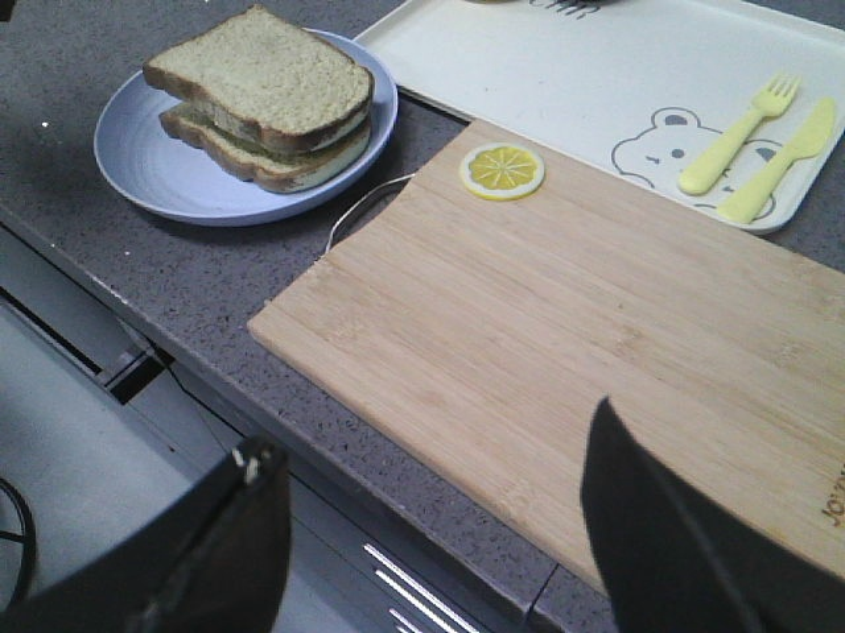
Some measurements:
Operator: what's the forward distance to the bread located at (271,85) from the fingertips along the tool axis
Answer in m. Digits only.
Robot: 0.381
Operator: The bread located at (271,85) relative to the end effector axis, up/down, as seen from the wrist camera (m)?
Robot: up by 0.052
Operator: to reach the bread located at (271,85) do the jaws go right? (yes/no)
Robot: no
